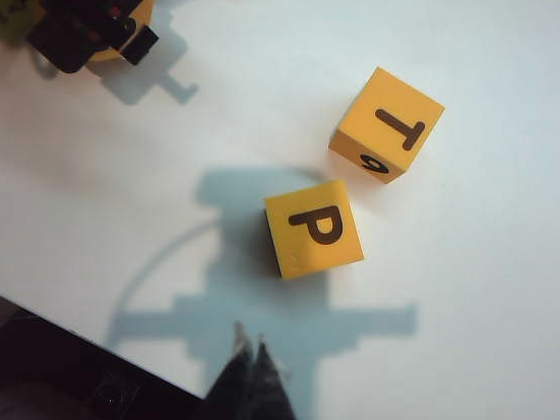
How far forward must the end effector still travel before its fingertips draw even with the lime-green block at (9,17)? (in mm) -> 263 mm from the fingertips.
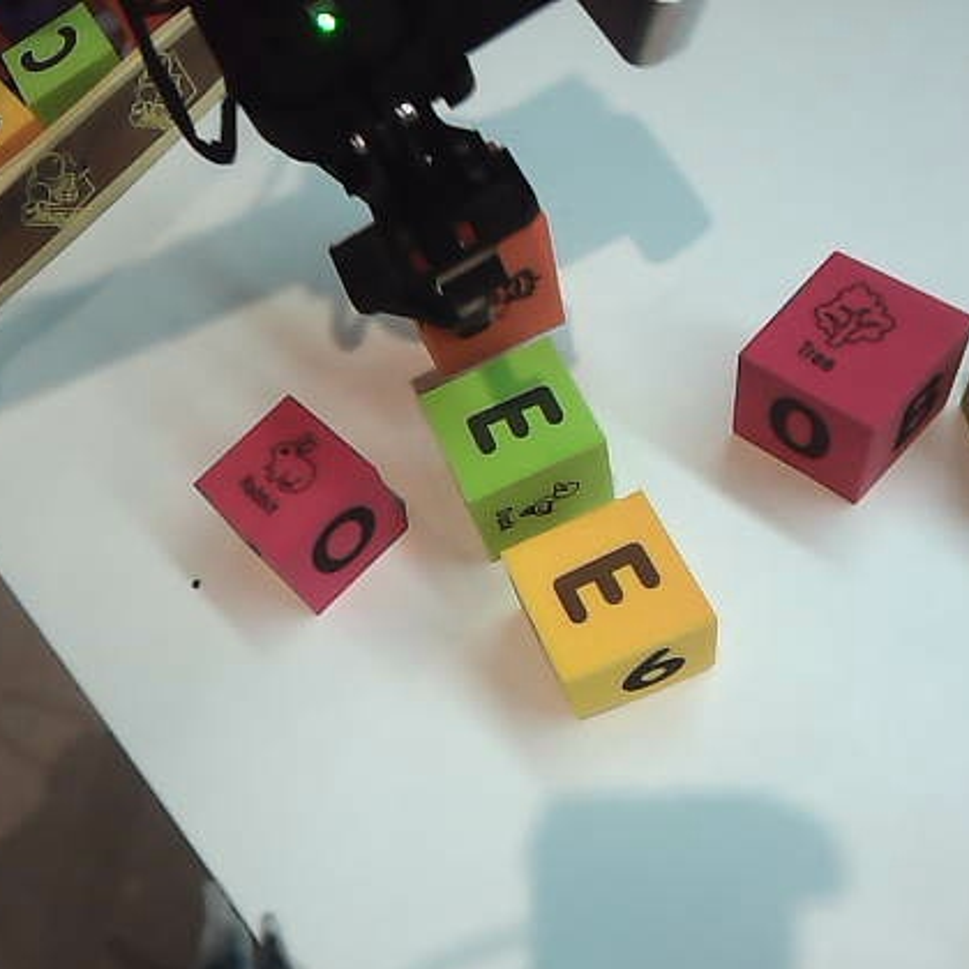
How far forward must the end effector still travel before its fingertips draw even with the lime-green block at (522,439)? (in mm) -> 265 mm from the fingertips.
